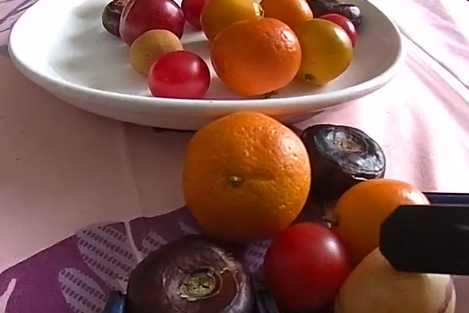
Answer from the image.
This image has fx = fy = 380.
For the quickest grab of the red tomato seen at (307,266), should the gripper parked at the right or left edge of the picture be used?
Right
To separate the red tomato seen at (307,266) from the dark fruit seen at (188,296) by inserting the gripper between them, on which side of the dark fruit seen at (188,296) does it enter in the image, right or left?
Right
Which side of the frame, right or left, holds the white plate seen at (60,46)?
Left
Suppose you trimmed away the left half of the picture. Would most of the white plate seen at (60,46) remain?
No
